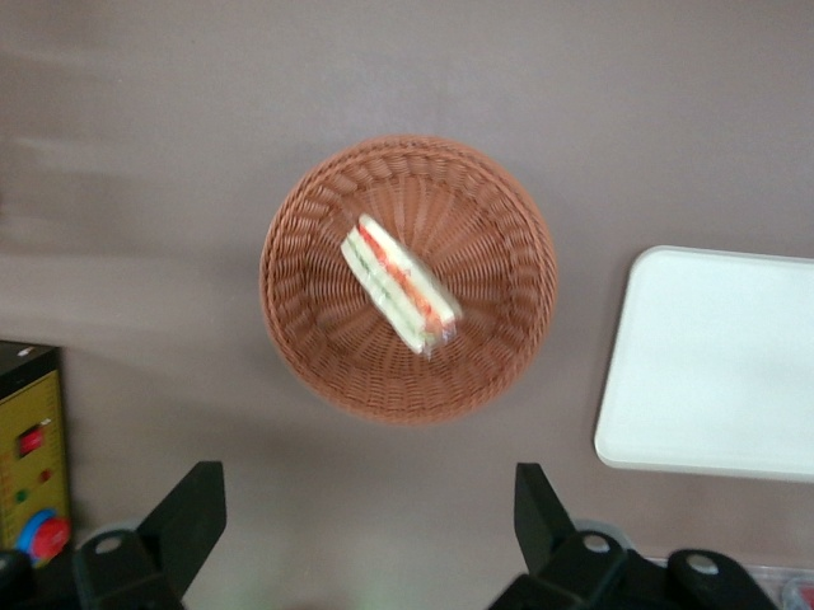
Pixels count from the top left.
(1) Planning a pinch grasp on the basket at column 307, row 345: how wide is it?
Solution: I'd estimate 29.3 centimetres.
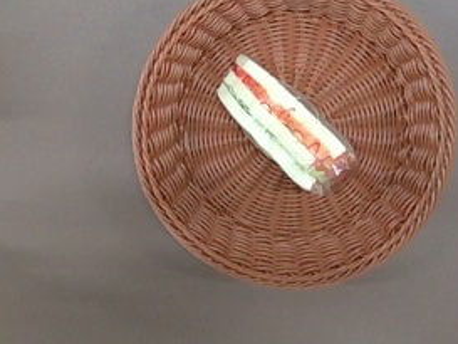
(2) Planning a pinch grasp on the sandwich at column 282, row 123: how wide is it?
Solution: I'd estimate 5.3 centimetres.
